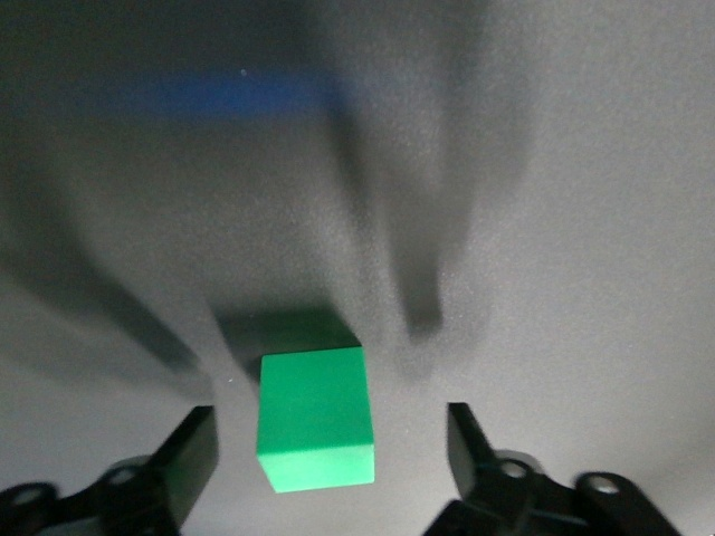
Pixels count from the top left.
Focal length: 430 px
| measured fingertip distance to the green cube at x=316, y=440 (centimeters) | 3.9 |
